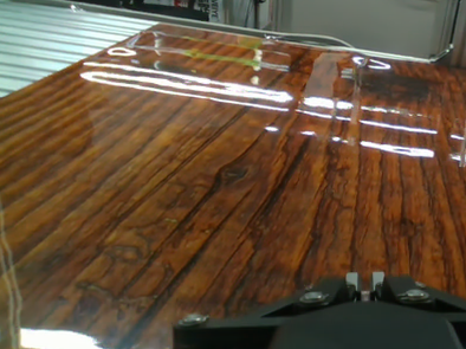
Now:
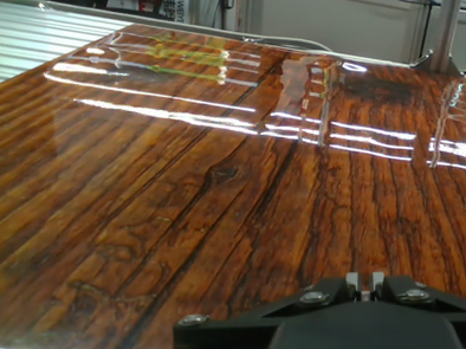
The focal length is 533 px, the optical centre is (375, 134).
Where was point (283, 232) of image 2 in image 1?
[285, 234]
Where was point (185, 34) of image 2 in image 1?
[207, 33]
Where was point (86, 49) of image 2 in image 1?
[112, 49]
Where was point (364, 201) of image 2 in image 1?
[369, 202]
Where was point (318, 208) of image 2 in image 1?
[323, 209]
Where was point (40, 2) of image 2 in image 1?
[72, 4]
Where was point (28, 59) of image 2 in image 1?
[57, 61]
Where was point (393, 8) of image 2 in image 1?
[422, 0]
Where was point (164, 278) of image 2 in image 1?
[167, 279]
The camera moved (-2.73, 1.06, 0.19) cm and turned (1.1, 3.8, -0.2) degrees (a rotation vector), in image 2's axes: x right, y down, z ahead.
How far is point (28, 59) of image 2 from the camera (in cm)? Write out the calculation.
Same point in image 1: (57, 61)
Lens distortion: small
Without the rotation = (57, 61) rotated by (-1.1, -3.8, 0.2) degrees = (8, 67)
Parallax in x = 8 - 28 = -20 px
Pixels from centre = 8 - 375 = -367 px
Depth = (focal length * move right - pixels from centre * move ahead) / parallax = (533 * (-2.73) - (-367) * 0.19) / (-20) = (-1455.09 - (-69.73)) / (-20) = -1385.36 / (-20) = 69.3 cm
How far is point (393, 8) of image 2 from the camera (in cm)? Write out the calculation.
Same point in image 1: (422, 0)
Lens distortion: small
Without the rotation = (422, 0) rotated by (-1.1, -3.8, 0.2) degrees = (387, 11)
Parallax in x = 387 - 393 = -6 px, too small to triangulate
Depth: about 234.3 cm
